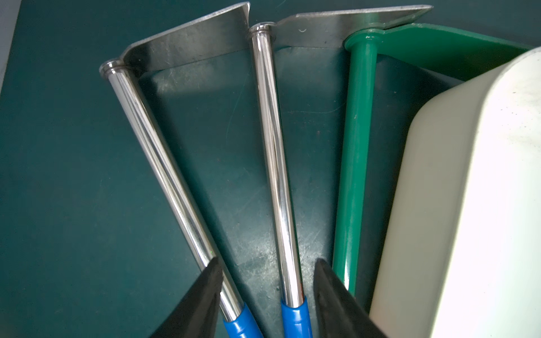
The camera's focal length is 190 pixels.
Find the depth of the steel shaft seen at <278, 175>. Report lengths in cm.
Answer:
17.0 centimeters
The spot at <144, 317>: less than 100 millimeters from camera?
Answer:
no
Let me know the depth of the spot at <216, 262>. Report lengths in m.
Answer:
0.090 meters
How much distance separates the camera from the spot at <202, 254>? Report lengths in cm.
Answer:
17.0 centimeters
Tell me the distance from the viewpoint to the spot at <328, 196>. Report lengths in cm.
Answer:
19.5 centimeters
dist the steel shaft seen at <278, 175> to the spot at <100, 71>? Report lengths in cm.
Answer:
17.0 centimeters
